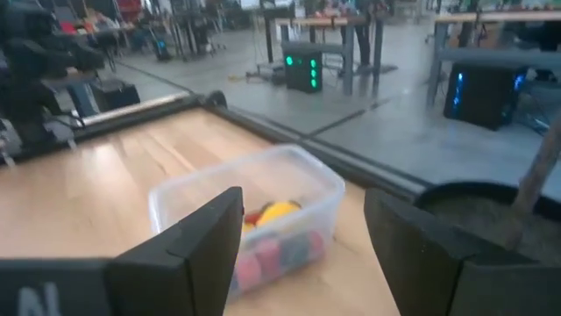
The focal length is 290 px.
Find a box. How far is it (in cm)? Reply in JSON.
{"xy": [279, 175], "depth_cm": 37.1}
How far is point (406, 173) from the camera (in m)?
1.879
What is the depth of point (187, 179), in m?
0.313
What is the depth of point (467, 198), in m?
0.234
